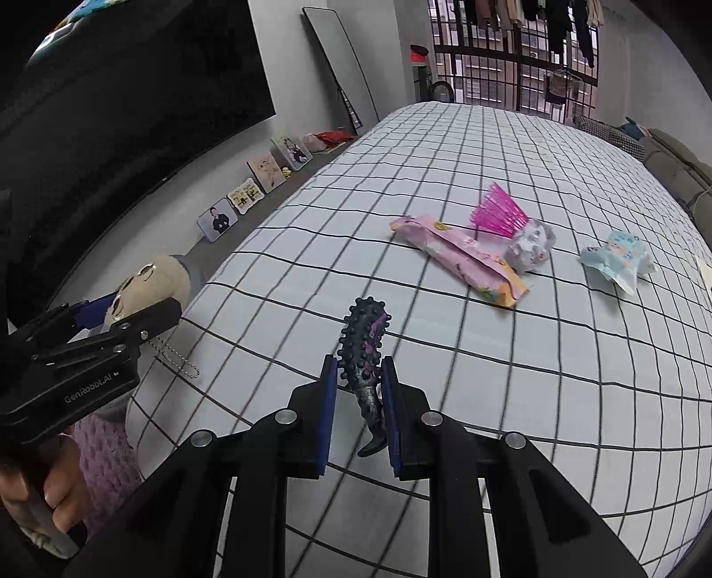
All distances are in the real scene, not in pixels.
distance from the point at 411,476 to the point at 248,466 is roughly 0.04m
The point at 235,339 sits 0.21m from the camera.
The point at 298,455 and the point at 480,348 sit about 0.14m from each other.
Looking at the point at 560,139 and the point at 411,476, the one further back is the point at 560,139.
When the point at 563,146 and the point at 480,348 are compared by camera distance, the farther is the point at 563,146.
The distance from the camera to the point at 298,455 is 0.07m.
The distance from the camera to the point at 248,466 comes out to 0.06m.
